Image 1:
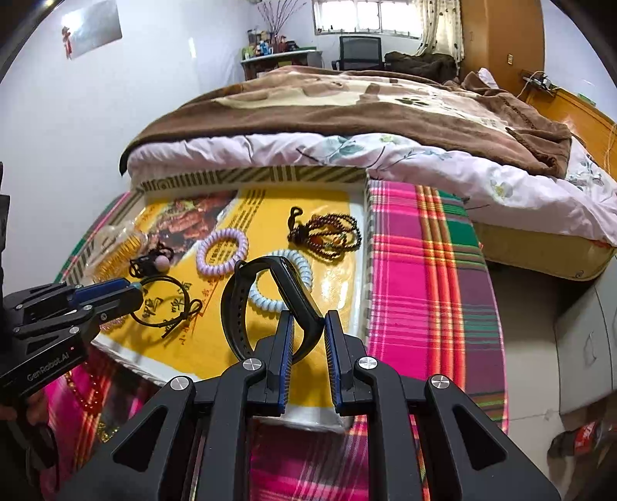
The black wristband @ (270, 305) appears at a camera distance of 16.4 centimeters.
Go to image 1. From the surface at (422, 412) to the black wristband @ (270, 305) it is 12.3 centimeters.
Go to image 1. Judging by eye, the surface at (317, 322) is 11.5 centimeters from the camera.
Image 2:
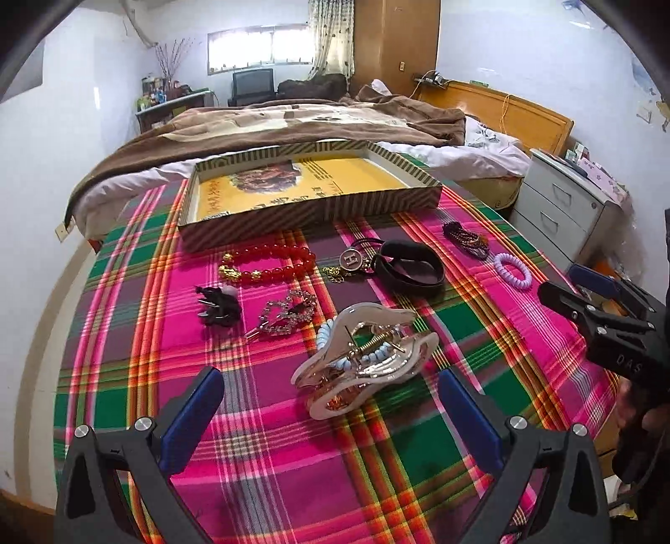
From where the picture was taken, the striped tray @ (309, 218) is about 26.5 centimeters away.
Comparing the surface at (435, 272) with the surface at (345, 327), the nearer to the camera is the surface at (345, 327).
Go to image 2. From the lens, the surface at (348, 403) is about 13.8 centimeters away.
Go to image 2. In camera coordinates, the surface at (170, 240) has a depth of 25.5 centimeters.
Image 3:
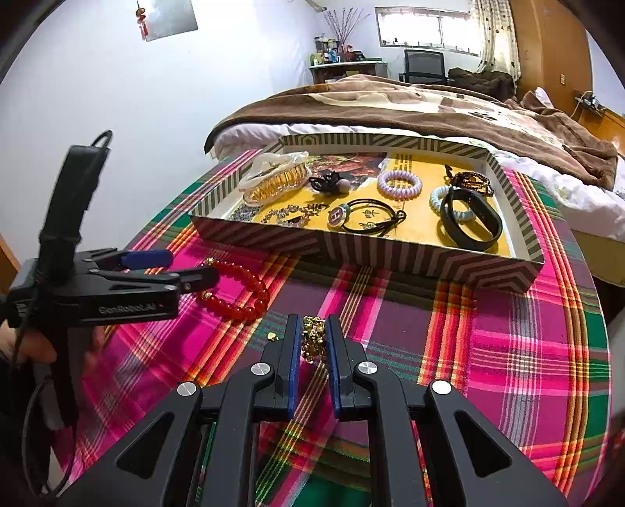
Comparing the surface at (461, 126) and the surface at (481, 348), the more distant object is the surface at (461, 126).
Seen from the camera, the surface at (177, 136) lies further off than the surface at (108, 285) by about 103.4 centimeters.
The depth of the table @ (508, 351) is 11.0 centimeters.
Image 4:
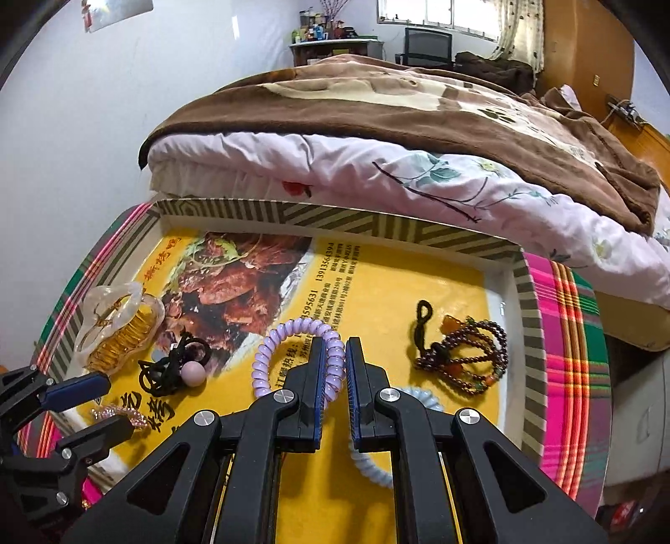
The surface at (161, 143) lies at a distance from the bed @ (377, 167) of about 56.8 centimeters.
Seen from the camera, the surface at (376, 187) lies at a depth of 39.6 centimeters.
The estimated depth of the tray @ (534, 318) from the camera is 11.2 centimeters.
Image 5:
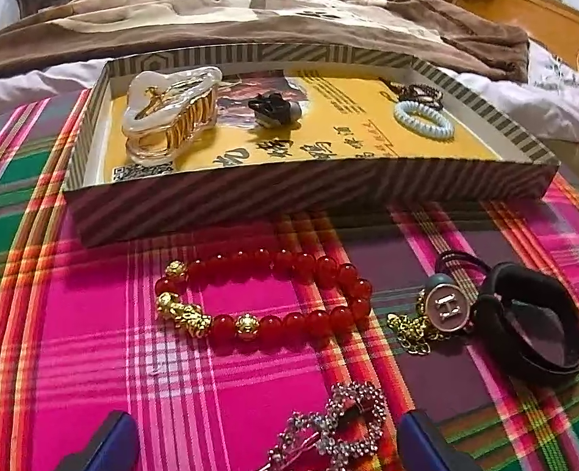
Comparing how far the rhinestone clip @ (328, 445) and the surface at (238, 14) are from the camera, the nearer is the rhinestone clip @ (328, 445).
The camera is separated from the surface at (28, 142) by 25.0 centimeters.
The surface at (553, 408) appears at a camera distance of 12.3 centimeters.
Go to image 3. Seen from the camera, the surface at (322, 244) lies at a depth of 17.9 centimeters.
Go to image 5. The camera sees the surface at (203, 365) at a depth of 12.7 centimeters.
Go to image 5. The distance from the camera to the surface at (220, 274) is 15.8 centimeters.
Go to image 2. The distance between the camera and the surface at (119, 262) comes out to 22.7 centimeters.
